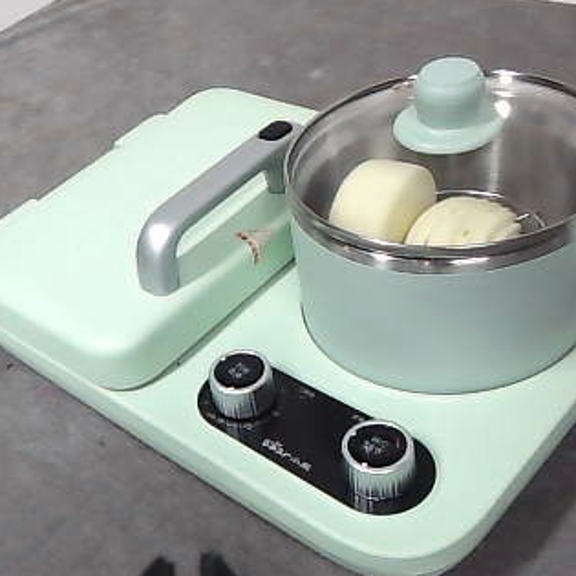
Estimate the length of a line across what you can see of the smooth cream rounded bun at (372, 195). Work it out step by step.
Physical size: about 4.5 cm
Edge pixels: (341, 188), (426, 209)
Apparent size = sqrt((426 - 341)^2 + (209 - 188)^2) = 88 px
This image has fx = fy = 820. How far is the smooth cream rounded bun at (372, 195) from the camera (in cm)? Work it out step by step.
Distance from the camera = focal length * physical size / apparent size = 820 * 4.5 / 88 = 41.9 cm
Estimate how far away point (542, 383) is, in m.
0.408
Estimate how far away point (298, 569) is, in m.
0.425
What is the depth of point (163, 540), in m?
0.453
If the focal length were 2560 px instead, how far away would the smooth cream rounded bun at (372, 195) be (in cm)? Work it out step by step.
Distance from the camera = focal length * physical size / apparent size = 2560 * 4.5 / 88 = 130.9 cm
